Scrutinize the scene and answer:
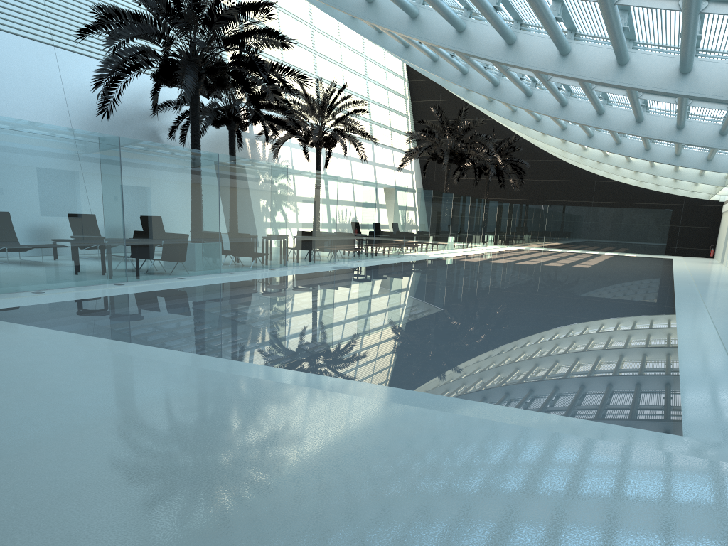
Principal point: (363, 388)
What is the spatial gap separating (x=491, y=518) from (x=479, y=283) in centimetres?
1312

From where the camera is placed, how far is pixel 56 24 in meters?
17.7

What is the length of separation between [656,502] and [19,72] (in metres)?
19.3

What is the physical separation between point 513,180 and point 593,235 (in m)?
6.03

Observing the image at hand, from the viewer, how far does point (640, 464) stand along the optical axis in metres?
3.96

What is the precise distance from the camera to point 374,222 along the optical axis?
21564mm

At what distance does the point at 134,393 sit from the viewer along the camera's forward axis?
495cm

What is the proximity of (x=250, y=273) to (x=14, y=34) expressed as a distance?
31.4 ft

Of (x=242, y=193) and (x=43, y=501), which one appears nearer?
(x=43, y=501)

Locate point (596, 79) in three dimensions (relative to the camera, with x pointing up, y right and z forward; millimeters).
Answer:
(5134, 3855, 10295)

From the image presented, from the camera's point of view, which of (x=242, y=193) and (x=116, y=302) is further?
(x=242, y=193)

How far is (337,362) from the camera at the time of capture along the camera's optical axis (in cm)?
649

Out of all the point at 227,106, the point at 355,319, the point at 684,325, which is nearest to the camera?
the point at 355,319

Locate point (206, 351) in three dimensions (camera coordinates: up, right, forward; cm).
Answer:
(40, -171, 672)

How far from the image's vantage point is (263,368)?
6.08 m

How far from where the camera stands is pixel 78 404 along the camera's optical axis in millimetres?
4604

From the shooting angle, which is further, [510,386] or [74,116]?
[74,116]

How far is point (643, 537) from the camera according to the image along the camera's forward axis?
303 cm

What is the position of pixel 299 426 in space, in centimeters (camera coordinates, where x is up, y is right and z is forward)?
(-27, -45, 437)

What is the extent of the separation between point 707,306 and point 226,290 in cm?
972

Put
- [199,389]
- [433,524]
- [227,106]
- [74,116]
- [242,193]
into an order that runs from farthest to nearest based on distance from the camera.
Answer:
[227,106]
[74,116]
[242,193]
[199,389]
[433,524]

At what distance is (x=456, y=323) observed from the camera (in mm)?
9383

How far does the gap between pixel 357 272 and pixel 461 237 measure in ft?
50.2
